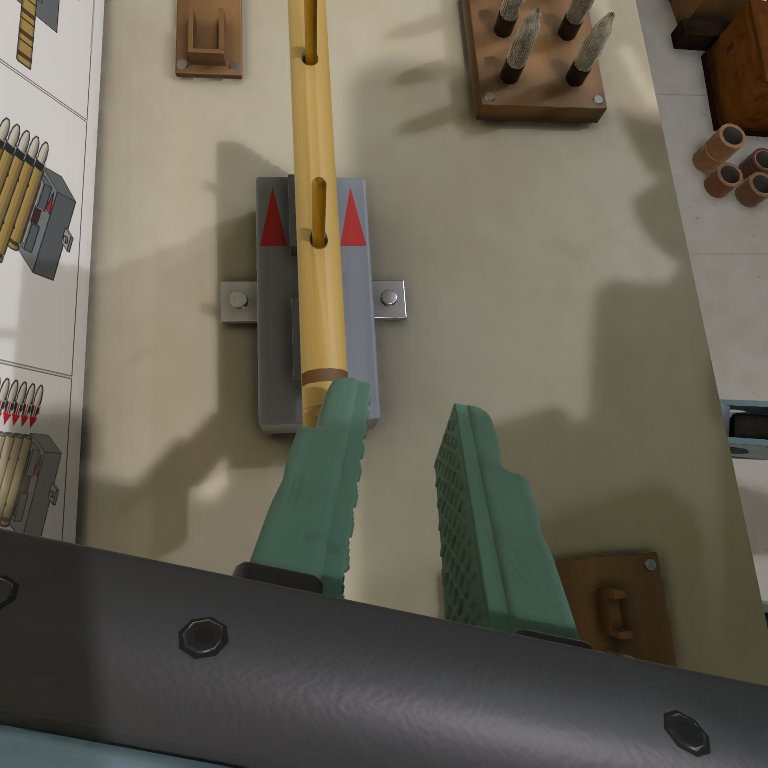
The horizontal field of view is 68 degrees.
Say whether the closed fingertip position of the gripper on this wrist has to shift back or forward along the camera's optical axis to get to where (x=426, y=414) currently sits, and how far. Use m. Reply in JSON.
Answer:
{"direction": "forward", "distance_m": 0.163}

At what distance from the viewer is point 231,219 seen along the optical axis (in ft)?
1.083

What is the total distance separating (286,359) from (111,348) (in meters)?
0.100

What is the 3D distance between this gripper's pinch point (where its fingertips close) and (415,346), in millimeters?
175

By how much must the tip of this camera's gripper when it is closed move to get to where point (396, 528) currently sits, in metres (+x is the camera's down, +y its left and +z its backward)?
(0.065, -0.001, -0.146)

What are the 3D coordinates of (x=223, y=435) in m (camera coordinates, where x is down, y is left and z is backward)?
(0.027, 0.085, -0.299)

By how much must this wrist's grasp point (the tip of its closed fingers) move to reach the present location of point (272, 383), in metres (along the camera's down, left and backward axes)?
(-0.011, 0.060, -0.127)

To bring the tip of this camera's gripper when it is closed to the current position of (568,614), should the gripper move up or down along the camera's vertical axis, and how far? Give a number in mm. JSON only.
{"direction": "down", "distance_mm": 25}

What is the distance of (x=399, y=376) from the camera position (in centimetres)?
31.9

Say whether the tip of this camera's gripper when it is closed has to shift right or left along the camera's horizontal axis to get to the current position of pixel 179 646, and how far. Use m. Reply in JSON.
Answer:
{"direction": "left", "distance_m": 0.025}

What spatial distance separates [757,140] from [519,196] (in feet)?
4.737

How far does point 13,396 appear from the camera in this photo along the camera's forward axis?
257 mm

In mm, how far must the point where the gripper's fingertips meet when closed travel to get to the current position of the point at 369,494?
157

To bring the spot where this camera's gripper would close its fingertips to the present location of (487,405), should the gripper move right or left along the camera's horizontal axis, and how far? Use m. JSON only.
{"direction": "right", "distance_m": 0.053}

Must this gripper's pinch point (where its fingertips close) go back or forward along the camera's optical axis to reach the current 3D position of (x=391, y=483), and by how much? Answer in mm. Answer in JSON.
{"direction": "forward", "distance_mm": 151}

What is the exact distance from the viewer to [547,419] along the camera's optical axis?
0.323 metres

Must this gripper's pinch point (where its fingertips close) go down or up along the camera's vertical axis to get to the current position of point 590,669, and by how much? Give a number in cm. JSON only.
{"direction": "down", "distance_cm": 2.1}

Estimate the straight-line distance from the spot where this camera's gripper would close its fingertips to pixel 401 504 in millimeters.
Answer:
159

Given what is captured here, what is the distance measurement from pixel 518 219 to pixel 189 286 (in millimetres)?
202

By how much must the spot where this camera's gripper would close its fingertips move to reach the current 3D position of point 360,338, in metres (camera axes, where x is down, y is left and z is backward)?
(-0.034, 0.017, -0.138)
